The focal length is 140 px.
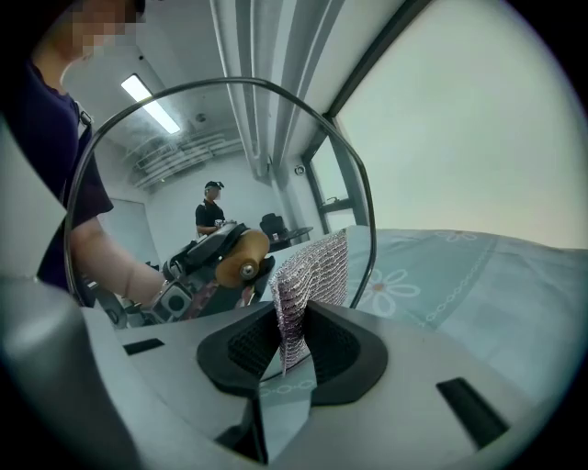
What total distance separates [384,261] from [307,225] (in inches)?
72.47

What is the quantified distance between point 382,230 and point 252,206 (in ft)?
9.188

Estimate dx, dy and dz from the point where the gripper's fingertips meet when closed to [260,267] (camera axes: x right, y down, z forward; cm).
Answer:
(-2.4, -1.8, 2.4)

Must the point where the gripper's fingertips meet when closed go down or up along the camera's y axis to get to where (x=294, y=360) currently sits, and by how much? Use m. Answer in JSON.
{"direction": "down", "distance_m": 0.060}

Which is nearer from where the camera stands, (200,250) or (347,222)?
(200,250)

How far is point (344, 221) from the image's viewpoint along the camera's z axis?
1661 mm

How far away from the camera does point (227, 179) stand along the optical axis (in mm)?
2830

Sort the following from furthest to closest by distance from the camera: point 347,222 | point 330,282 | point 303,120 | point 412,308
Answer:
point 347,222
point 303,120
point 412,308
point 330,282

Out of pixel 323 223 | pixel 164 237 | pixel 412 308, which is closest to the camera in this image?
pixel 412 308

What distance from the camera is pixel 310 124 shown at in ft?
4.031

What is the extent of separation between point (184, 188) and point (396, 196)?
12.383 ft

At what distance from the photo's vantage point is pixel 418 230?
427 millimetres

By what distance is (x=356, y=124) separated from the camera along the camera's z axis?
89.0 centimetres

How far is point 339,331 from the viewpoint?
0.063 metres

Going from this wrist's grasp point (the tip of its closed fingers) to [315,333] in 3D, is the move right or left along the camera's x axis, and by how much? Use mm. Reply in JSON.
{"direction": "right", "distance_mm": 23}

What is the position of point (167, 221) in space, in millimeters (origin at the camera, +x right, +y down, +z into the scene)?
(-2945, -243, 2626)

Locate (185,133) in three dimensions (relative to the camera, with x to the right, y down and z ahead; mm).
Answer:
(-2223, -2057, 2079)

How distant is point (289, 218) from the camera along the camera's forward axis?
287.7 cm

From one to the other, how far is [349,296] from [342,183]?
4.634 feet

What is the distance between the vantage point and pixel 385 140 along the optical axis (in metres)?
0.727

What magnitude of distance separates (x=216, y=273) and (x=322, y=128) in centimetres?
168.3

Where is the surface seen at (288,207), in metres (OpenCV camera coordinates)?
(-0.058, -0.519, 2.838)

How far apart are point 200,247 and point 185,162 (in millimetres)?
3535

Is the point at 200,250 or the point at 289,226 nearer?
the point at 200,250

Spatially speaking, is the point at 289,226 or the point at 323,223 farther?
the point at 289,226

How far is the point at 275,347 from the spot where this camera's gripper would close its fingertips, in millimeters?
40

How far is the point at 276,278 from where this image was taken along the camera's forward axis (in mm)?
83
